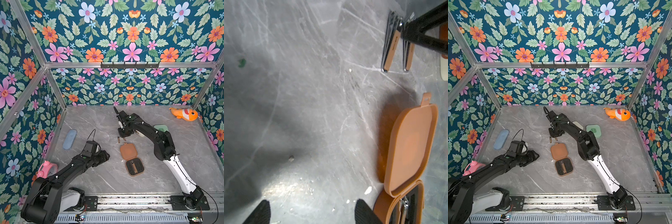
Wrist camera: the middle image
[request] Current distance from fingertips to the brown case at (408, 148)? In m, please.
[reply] 0.151 m
